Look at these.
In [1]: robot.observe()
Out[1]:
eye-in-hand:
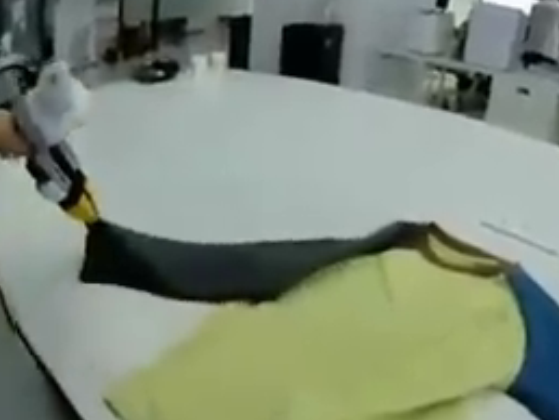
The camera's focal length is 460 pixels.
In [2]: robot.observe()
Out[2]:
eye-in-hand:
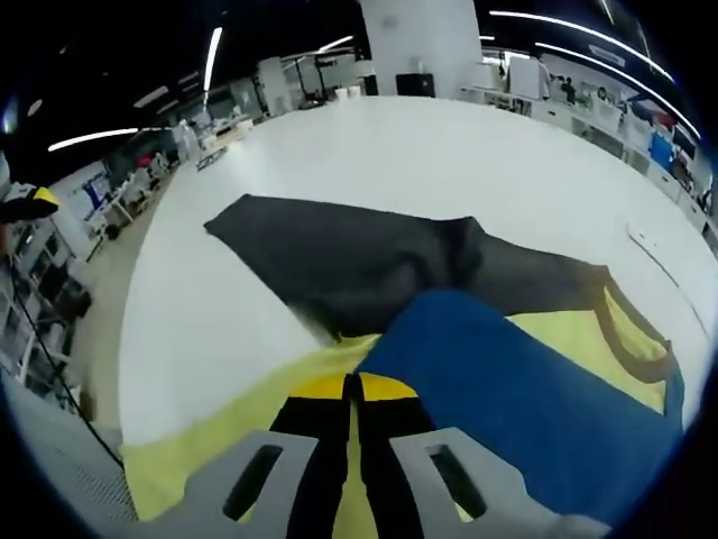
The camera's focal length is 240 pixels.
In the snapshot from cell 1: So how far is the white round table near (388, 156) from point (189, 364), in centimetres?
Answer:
about 62.8 cm
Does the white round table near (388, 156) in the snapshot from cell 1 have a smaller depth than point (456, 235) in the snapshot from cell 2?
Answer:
no
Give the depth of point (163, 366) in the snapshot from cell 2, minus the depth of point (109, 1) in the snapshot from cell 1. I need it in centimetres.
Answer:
-544.9 cm
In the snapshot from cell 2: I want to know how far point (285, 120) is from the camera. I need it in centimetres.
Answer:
about 94.2 cm
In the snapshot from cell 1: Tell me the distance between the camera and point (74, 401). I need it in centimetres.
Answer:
about 36.6 cm
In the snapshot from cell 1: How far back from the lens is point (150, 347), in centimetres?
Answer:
about 42.8 cm
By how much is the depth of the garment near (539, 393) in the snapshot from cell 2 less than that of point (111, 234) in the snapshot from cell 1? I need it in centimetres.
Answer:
46.5 cm
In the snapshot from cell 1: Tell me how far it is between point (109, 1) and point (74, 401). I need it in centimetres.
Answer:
about 647.7 cm
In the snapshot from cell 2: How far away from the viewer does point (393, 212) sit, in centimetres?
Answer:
about 22.7 cm
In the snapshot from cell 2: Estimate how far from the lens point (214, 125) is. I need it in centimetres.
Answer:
about 425.8 cm
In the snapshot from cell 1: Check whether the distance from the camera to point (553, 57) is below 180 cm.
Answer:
no
